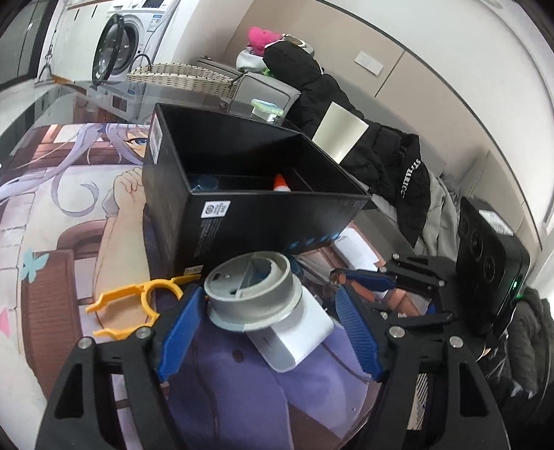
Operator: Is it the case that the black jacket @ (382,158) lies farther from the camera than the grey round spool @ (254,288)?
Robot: Yes
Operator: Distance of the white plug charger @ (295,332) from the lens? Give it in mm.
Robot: 114 mm
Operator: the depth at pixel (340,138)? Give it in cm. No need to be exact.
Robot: 38 cm
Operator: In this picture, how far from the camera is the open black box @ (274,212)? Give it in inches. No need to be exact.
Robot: 5 in
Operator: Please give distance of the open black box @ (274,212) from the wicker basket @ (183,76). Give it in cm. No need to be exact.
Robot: 83 cm
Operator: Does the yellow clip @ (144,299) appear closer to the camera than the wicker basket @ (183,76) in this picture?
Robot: Yes
